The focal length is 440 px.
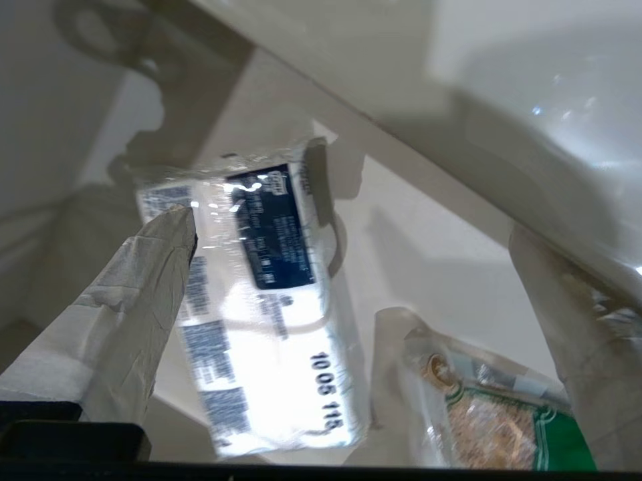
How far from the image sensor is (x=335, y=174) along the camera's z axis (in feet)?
0.92

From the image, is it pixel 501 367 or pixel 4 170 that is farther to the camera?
pixel 501 367

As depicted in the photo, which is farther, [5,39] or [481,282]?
[481,282]

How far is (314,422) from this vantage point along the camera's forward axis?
284mm

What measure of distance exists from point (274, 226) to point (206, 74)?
0.344ft

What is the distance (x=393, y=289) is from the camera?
0.977 feet

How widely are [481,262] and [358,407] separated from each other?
5.04 inches

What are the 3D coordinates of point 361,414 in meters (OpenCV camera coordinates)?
(0.031, 0.132, 0.326)

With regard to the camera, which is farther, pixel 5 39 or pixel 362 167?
pixel 362 167

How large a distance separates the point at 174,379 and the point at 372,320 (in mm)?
158

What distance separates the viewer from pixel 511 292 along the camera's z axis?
29.2 centimetres

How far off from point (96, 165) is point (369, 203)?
0.18 meters

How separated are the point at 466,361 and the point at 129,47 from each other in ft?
0.93

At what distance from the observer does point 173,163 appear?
0.28 metres

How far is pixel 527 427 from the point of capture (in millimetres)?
268

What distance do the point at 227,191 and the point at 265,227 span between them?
3.1 cm

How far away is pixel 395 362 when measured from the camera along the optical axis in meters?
0.31

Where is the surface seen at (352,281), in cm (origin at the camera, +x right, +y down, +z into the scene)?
(2.1, 2.8, 29.9)

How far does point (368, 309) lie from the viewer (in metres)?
0.30

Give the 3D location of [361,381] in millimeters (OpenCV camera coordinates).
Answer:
(30, 104, 319)

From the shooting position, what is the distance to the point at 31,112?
0.653 ft
